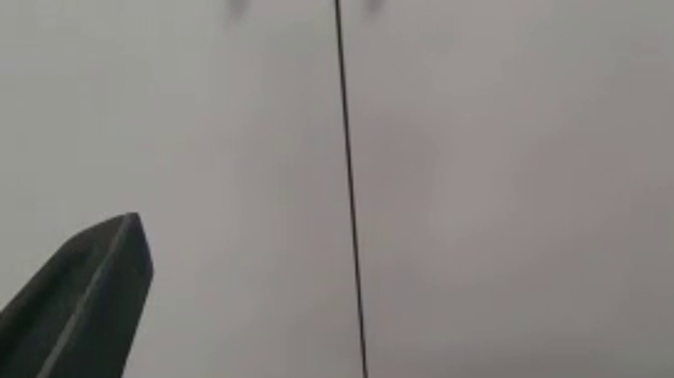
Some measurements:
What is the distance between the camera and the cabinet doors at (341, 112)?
Seen from the camera, the cabinet doors at (341, 112) lies at a depth of 52.8cm.
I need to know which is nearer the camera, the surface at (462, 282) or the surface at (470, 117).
Comparing the surface at (462, 282) and the surface at (470, 117), the smaller distance from the camera belongs to the surface at (470, 117).
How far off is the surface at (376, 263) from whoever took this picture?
In this image, the depth of the surface at (376, 263) is roughly 60.6cm.
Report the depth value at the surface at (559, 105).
In this image, the depth of the surface at (559, 105) is roughly 52.5cm.
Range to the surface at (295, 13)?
The z-distance from the camera to the surface at (295, 13) is 48.7cm.
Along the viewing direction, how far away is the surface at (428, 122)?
The distance from the camera to the surface at (428, 122) is 53.2cm.
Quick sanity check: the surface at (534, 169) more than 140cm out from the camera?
no
